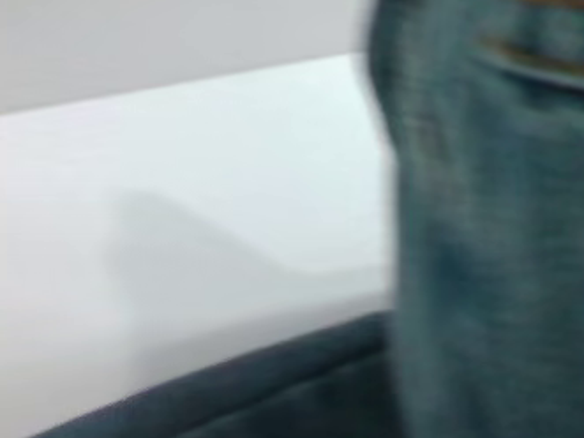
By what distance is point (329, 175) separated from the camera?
1.221 ft

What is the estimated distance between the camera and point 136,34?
1.217 ft

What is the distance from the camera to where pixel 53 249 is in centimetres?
31.5

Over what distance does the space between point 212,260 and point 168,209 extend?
2.6cm

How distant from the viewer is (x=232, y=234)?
33.6 centimetres

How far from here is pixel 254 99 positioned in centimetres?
40.2

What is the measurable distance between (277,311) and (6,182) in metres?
0.094

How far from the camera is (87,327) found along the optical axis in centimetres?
29.4

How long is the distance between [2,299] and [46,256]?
0.068ft

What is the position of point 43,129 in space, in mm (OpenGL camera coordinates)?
(-82, 30, -360)

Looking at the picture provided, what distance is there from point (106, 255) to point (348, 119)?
12.5 cm

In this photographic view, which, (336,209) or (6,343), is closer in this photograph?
(6,343)

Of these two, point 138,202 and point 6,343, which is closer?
point 6,343

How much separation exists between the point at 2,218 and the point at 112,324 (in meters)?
0.052

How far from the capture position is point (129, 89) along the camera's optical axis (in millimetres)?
386

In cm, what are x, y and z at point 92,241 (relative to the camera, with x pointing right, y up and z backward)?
(-5.9, -0.6, -32.1)

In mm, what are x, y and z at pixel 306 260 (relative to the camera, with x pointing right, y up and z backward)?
(4, -13, -333)

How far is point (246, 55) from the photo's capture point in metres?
0.411

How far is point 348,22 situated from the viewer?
43.4cm
